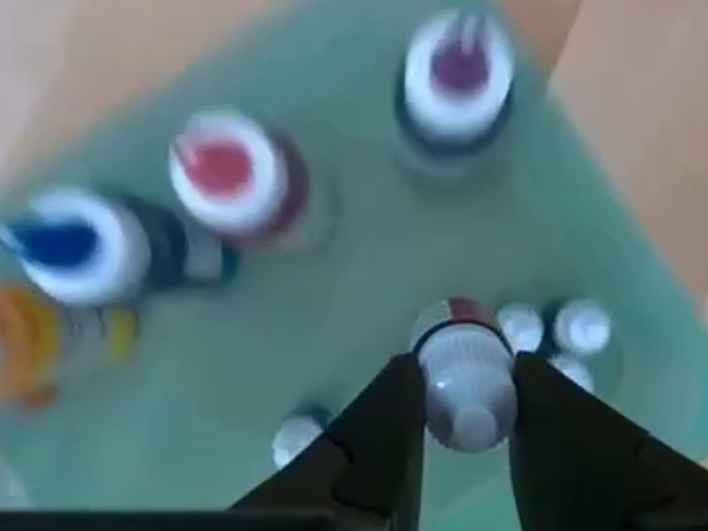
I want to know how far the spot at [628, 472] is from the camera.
About 6.3 cm from the camera.
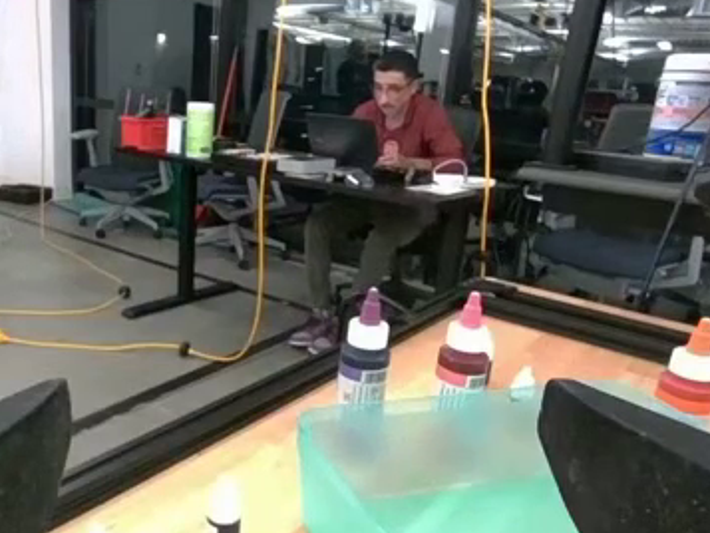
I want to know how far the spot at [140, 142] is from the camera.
About 262.3 cm from the camera.
